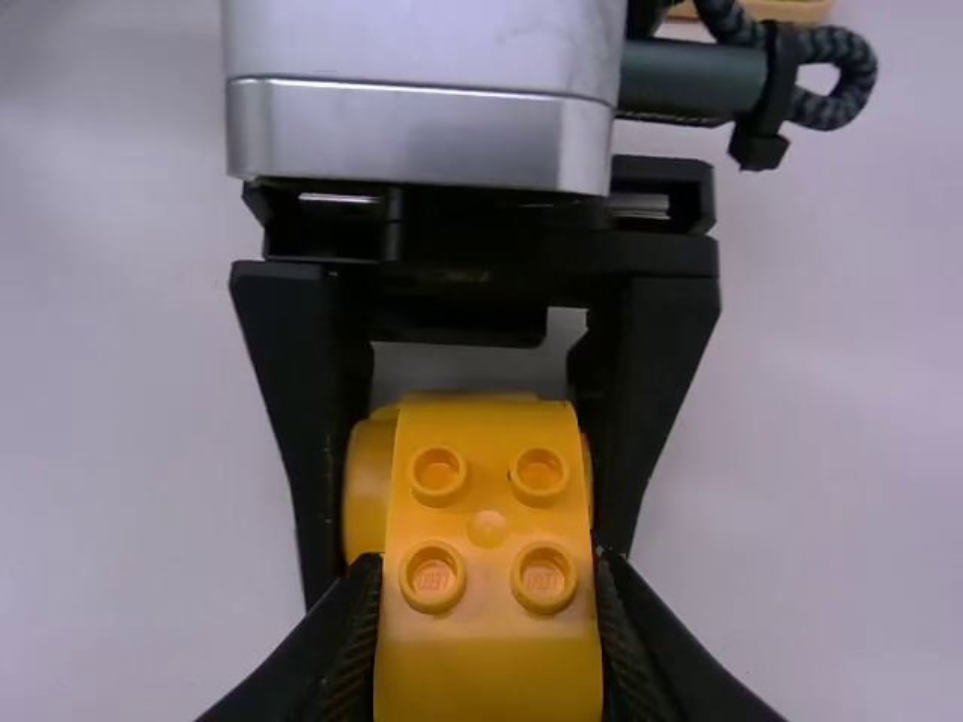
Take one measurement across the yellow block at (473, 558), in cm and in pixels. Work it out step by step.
Actual size ≈ 3.2 cm
Opposite edges: (384, 558), (592, 558)
Size in the image = 592 - 384 = 208 px
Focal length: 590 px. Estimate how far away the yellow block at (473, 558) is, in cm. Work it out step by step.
Distance from the camera = focal length × actual size / size in the image = 590 × 3.2 / 208 = 9.1 cm
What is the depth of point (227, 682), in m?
0.134
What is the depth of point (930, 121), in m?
0.290
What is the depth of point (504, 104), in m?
0.061
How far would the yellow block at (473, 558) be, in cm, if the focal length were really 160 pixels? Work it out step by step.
Distance from the camera = focal length × actual size / size in the image = 160 × 3.2 / 208 = 2.5 cm
